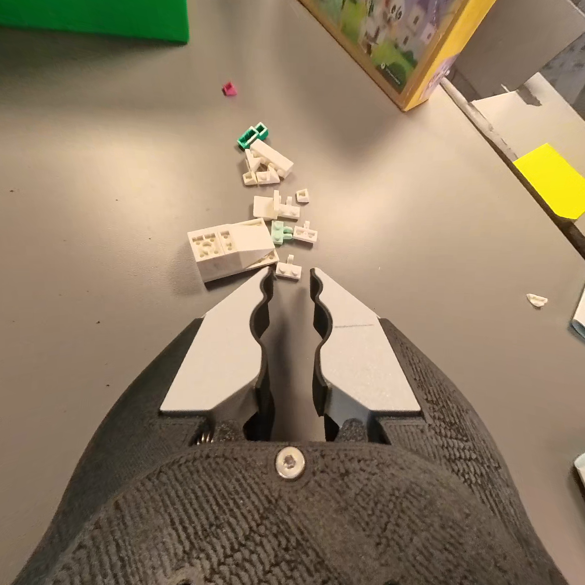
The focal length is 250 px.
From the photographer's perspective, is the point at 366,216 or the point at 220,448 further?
the point at 366,216

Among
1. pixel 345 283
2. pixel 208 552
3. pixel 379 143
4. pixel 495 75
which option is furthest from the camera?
pixel 495 75

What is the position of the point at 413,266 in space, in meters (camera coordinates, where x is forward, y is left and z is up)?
(0.182, -0.089, 0.019)

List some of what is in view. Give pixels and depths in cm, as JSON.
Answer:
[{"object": "table", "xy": [95, 253], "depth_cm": 14.0}, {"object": "box", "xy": [411, 47], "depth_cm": 20.1}]

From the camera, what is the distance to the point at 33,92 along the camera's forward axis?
0.163 meters

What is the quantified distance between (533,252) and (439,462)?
9.67 inches

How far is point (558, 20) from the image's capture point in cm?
26.2

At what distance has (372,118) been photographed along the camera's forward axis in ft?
0.732

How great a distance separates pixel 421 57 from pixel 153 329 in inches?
11.27

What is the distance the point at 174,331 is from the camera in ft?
0.444

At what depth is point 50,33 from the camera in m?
0.180

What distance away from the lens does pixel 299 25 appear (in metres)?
0.244

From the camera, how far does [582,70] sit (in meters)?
1.327

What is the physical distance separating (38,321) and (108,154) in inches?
4.39

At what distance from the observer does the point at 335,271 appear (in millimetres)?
168

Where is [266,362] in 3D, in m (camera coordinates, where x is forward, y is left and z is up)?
(0.078, 0.008, -0.022)

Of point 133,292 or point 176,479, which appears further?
point 133,292

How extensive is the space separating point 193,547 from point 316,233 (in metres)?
0.155
